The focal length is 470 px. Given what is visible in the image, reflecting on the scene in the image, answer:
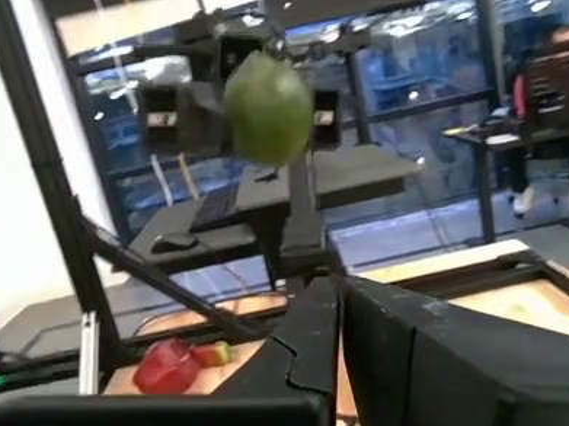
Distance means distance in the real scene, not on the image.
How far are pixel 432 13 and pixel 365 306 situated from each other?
148.69 inches

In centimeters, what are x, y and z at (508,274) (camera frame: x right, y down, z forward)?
(36.7, 10.0, 76.0)

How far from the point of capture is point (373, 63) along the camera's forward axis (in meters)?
3.48

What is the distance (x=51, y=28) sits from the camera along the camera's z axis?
334.2 cm

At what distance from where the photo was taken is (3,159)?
10.278ft

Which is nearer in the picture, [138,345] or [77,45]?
[138,345]

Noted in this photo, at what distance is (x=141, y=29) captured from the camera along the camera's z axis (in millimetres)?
3320

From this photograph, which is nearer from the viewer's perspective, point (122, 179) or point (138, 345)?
point (138, 345)

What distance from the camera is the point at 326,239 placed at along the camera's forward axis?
0.76m

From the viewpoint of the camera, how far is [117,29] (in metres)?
3.33

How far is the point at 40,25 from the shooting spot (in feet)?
10.88

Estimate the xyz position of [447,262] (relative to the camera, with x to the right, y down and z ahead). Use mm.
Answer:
(300, 91, 858)

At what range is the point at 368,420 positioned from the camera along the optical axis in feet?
0.24

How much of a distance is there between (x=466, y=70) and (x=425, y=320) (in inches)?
151.52

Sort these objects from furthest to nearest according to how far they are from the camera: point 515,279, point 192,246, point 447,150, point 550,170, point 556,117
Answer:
1. point 447,150
2. point 550,170
3. point 556,117
4. point 192,246
5. point 515,279

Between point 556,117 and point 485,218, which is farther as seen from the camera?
point 485,218

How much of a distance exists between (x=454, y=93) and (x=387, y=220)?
1.08 m

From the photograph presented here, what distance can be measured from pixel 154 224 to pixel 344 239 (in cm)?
224.4

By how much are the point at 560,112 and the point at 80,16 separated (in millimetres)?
3079

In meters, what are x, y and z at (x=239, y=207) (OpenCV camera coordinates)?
(-0.107, -0.014, 1.125)

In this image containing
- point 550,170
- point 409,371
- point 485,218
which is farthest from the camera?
point 550,170

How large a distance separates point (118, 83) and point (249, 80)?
3.50 meters

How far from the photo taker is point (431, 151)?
11.929ft
